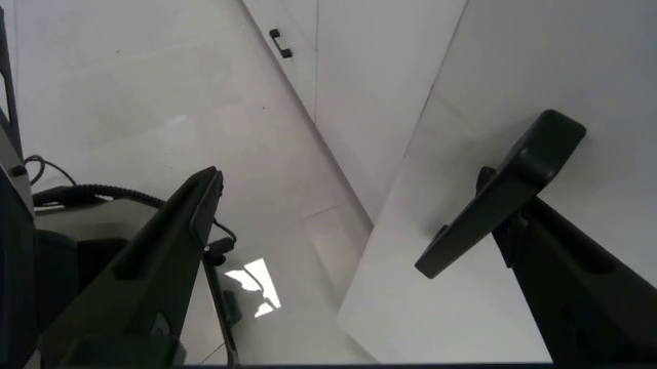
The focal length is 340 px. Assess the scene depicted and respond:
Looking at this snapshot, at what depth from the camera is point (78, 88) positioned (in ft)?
2.943

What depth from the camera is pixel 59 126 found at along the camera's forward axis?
856 millimetres

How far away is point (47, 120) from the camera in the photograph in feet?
2.824
